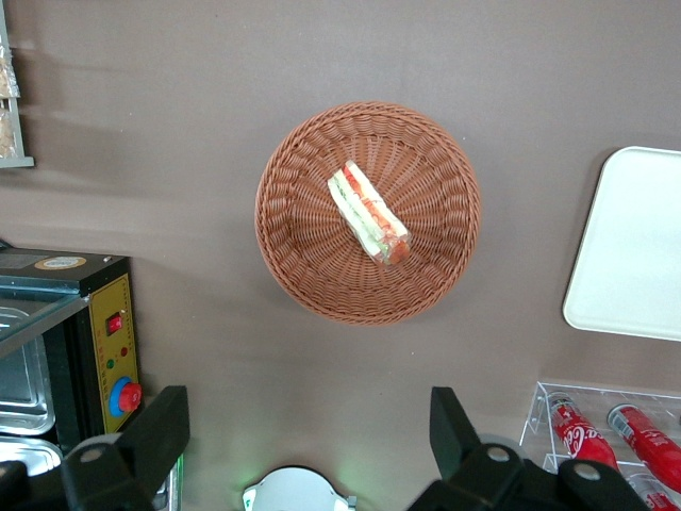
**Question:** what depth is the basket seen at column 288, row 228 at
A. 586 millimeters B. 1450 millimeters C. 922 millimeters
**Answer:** A

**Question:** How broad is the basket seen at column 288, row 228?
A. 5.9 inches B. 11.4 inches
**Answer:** B

